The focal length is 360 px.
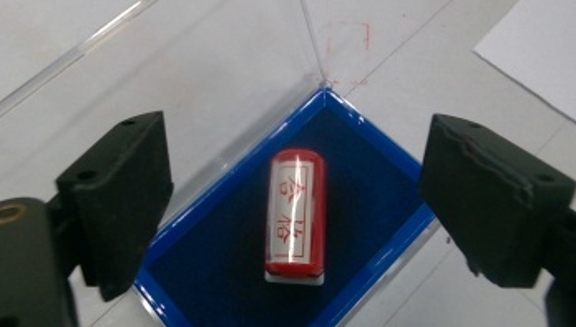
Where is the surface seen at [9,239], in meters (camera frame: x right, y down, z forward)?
(-0.050, 0.014, 0.061)

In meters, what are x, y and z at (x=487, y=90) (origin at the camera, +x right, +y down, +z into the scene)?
(0.109, -0.040, 0.201)

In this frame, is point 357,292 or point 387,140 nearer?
point 357,292

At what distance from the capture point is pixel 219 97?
205 millimetres

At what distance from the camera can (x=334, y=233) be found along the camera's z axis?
6.40 inches

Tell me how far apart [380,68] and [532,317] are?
142 millimetres

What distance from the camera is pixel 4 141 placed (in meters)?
0.198

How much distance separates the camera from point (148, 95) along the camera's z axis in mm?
206

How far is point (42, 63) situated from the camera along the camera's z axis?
0.707 ft

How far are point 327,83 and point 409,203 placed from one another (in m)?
0.082

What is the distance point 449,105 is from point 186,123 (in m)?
0.144

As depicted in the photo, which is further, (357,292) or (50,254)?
(357,292)

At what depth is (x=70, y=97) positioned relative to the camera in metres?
0.207

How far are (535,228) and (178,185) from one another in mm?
156

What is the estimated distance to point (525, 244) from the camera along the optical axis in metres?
0.076

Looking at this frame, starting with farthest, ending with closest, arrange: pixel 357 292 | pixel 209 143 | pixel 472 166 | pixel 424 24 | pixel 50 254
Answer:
pixel 424 24 > pixel 209 143 > pixel 357 292 > pixel 472 166 > pixel 50 254

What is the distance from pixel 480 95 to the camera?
0.201 meters
